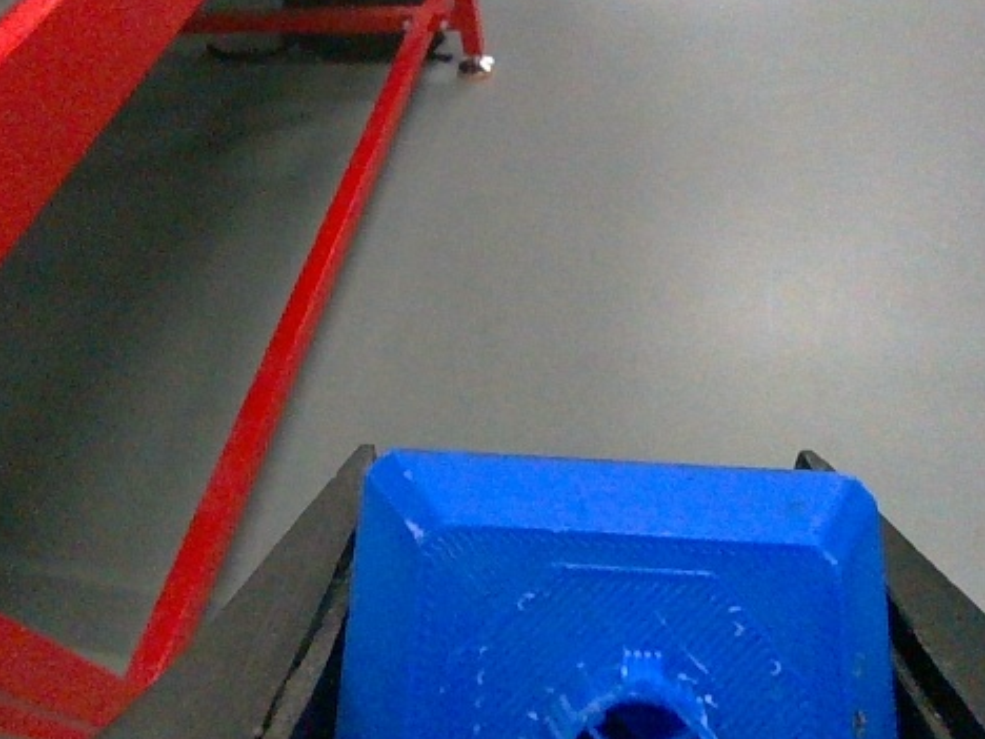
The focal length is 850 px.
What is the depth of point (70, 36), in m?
0.613
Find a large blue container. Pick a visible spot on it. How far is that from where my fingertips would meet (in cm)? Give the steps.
Where the fingertips would meet: at (592, 451), depth ≈ 10.0 cm
Large blue container: at (546, 603), depth ≈ 6.5 cm
Ahead = object depth - fingertip depth = 6.5 - 10.0 = -3.5 cm
Right of the fingertips ≈ -0.7 cm
Down from the fingertips ≈ 0.4 cm
Total distance = √(ahead² + right² + down²) = √((-3.5)² + (-0.7)² + 0.4²) = 3.6 cm
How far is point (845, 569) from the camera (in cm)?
6.7
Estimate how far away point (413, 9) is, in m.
1.797
